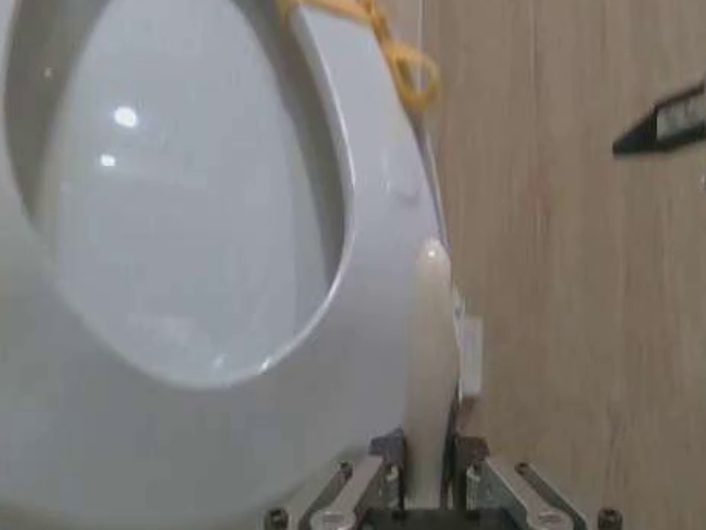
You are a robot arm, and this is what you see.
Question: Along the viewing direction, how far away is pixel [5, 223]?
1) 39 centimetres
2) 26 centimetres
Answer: 2

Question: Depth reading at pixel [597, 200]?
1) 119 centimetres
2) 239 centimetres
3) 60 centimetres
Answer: 3

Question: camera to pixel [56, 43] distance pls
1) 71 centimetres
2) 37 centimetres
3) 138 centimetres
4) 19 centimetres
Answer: 2

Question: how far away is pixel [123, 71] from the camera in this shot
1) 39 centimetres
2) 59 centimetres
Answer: 1

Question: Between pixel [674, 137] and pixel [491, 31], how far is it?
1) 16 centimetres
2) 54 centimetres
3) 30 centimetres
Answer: 2

